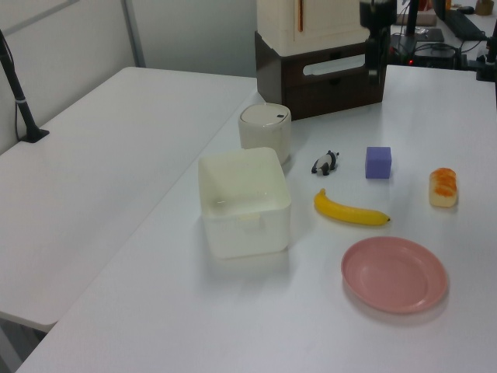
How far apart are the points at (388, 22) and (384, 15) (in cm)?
1.9
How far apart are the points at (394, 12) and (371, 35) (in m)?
0.061
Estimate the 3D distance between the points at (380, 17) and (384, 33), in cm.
6.2
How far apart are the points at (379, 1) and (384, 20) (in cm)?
3.8
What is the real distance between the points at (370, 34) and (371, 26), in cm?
1.6
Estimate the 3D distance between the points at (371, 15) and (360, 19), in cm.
3.2
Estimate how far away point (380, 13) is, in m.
0.945
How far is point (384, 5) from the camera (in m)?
0.940
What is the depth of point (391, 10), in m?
0.947
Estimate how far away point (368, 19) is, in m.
0.960
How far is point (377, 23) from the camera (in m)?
0.958
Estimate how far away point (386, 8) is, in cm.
94.0
